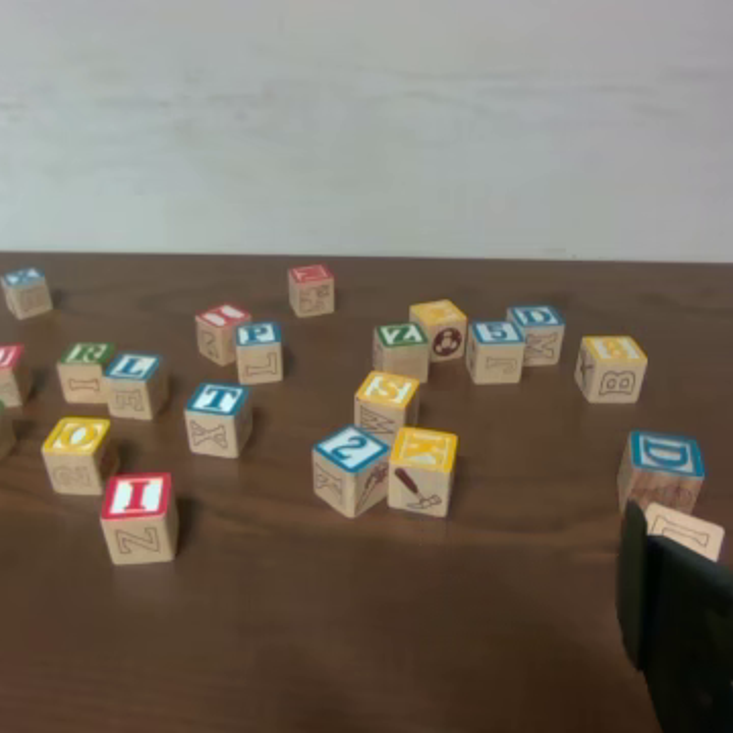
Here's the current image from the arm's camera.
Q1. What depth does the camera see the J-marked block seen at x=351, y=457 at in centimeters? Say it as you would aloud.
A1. Thirty-two centimetres

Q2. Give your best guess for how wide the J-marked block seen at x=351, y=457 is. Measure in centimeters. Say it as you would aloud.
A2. Four centimetres

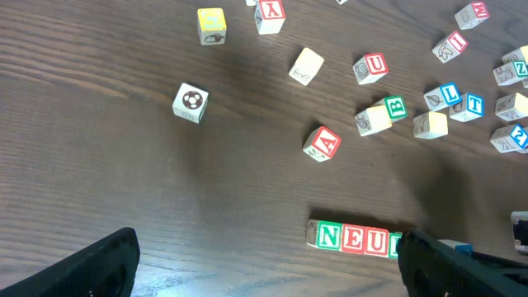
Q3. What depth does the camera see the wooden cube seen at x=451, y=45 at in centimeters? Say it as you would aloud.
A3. Forty centimetres

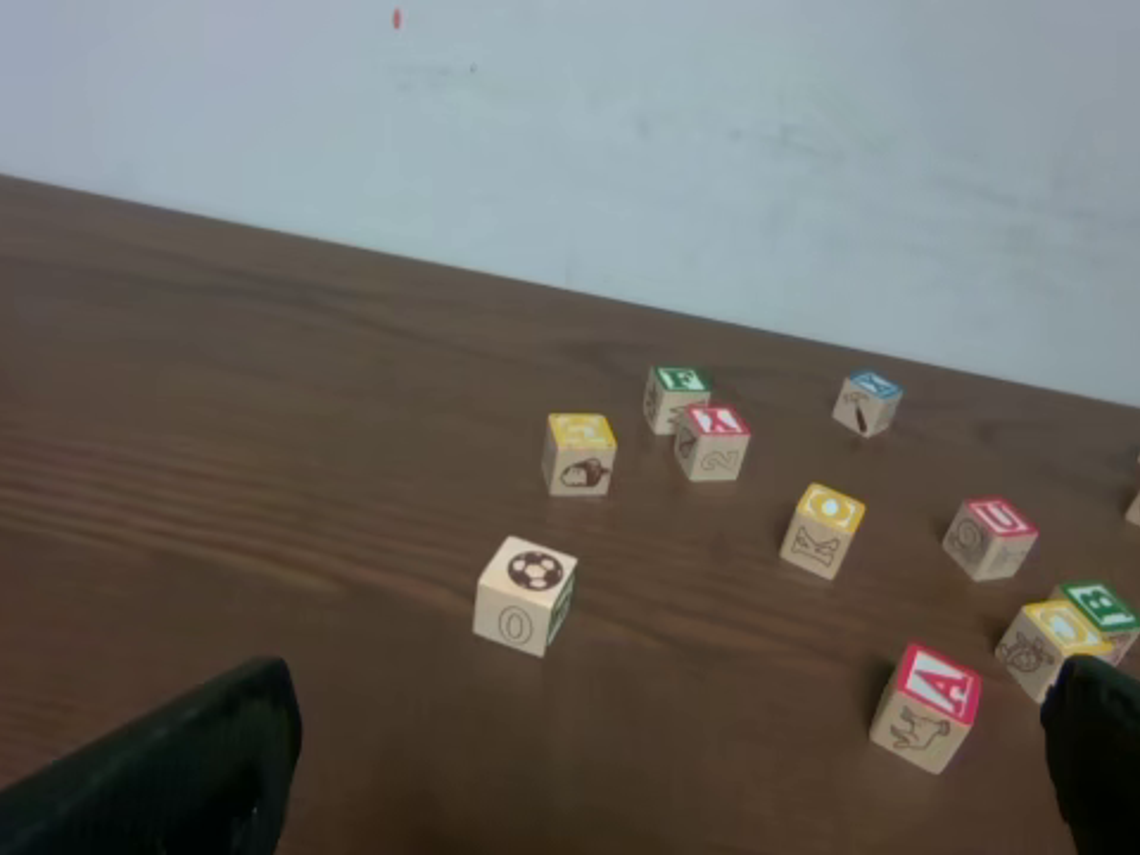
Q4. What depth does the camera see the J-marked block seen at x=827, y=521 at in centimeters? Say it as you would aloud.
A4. Thirty-seven centimetres

